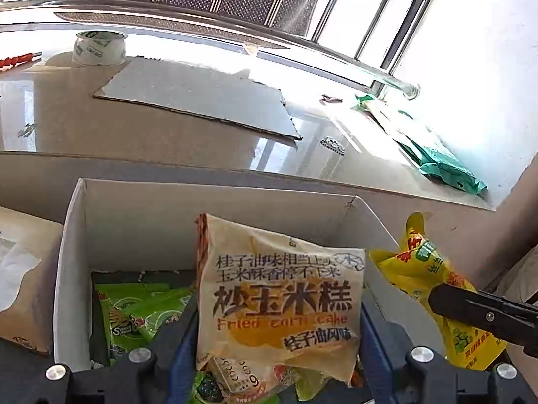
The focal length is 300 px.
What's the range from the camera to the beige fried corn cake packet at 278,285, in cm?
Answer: Estimated at 10.1 cm.
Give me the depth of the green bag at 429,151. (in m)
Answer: I'd say 0.537 m.
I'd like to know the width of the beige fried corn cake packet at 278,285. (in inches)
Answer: 2.2 in or so.
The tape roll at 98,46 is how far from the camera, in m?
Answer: That's 0.352 m.
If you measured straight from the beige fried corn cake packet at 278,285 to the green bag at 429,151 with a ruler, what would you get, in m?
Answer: Roughly 0.547 m.
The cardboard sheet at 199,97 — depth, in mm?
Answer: Around 383 mm.
